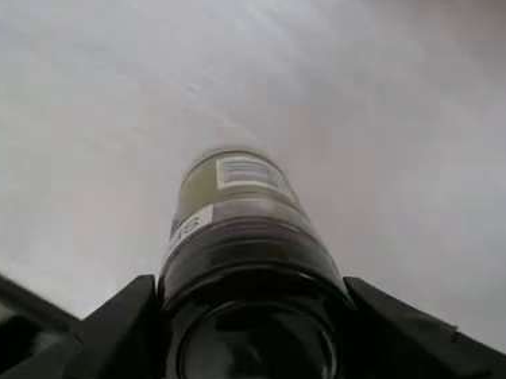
What's the distance to the dark-lidded jar near column 243, row 265 from the camera position?
a) 5.2 cm b) 8.3 cm
Answer:
b
What's the horizontal offset of the dark-lidded jar near column 243, row 265 from the tool tip in this view? In centimeters, please.
Answer:
0.4 cm to the left.
